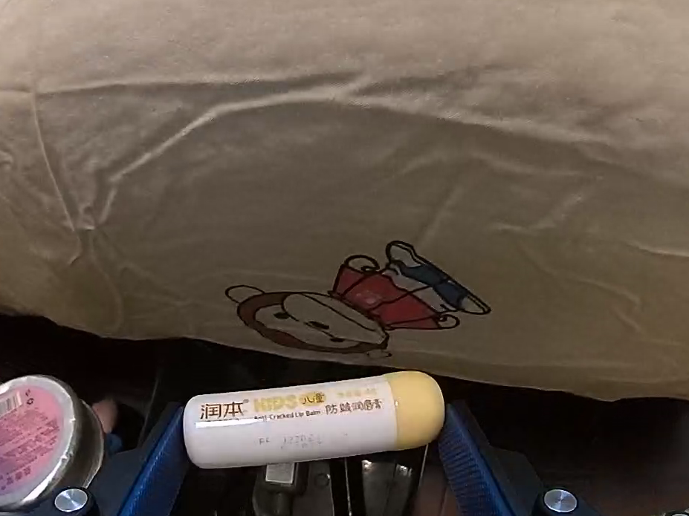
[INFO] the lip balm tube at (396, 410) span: 2.7 inches
